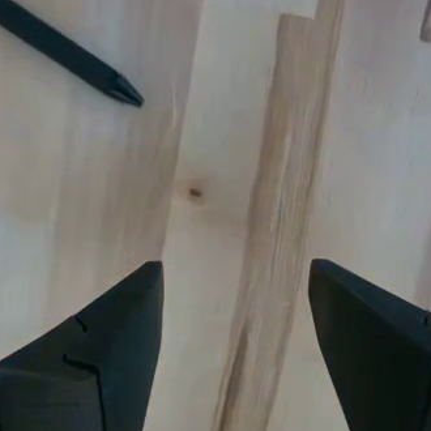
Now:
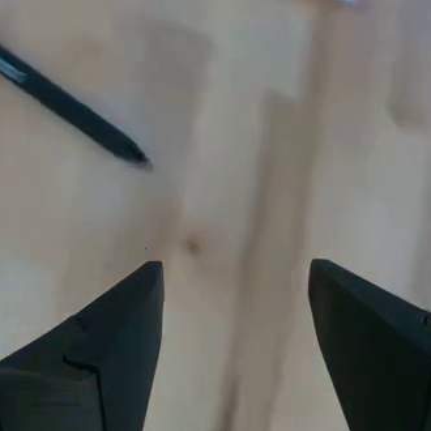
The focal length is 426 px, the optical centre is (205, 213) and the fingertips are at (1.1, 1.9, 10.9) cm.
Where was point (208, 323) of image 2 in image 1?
[214, 273]
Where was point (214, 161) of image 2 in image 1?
[216, 96]
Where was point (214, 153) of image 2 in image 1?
[216, 87]
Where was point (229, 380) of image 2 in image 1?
[237, 332]
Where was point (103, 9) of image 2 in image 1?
out of view
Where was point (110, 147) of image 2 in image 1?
[97, 85]
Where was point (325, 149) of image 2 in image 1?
[345, 77]
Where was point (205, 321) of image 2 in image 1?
[211, 271]
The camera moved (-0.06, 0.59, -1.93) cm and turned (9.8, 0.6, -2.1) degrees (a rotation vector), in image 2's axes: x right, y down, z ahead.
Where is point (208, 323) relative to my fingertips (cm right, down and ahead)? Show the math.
Match in image 1: (214, 273)
Lens distortion: small
Corrected for the turn = (214, 273) rotated by (-9.8, -0.6, 2.1) degrees = (206, 350)
Disparity in y = 350 − 323 = 27 px
Pixels from centre = 350 − 213 = 137 px
Depth = (focal length × move down − pixels from centre × move ahead) ÷ disparity = (426 × 0.59 − 137 × (-1.93)) ÷ 27 = (251.34 − (-264.41)) ÷ 27 = 515.75 ÷ 27 = 19.1 cm
Right of the camera = (x − centre x) × depth ÷ focal length = (208 − 205) × 19.1 ÷ 426 = 0.1 cm
Down from the camera = (y − centre y) × depth ÷ focal length = (323 − 213) × 19.1 ÷ 426 = 4.9 cm
Offset = (right, down, depth) − fingertips = (0.1, 4.9, 19.1) − (1.1, 1.9, 10.9) = (-1.0, 3.0, 8.2) cm
Between the fingers? no
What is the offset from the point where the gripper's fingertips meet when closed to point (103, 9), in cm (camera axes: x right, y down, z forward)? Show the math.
Match in image 1: out of view, so can't triangulate
Estimated depth ≈ 18.1 cm
Right of the camera = (x − centre x) × depth ÷ focal length = (103 − 205) × 18.1 ÷ 426 = -4.3 cm
Down from the camera = (y − centre y) × depth ÷ focal length = (9 − 213) × 18.1 ÷ 426 = -8.7 cm
Offset = (right, down, depth) − fingertips = (-4.3, -8.7, 18.1) − (1.1, 1.9, 10.9) = (-5.4, -10.6, 7.2) cm
Between the fingers? no
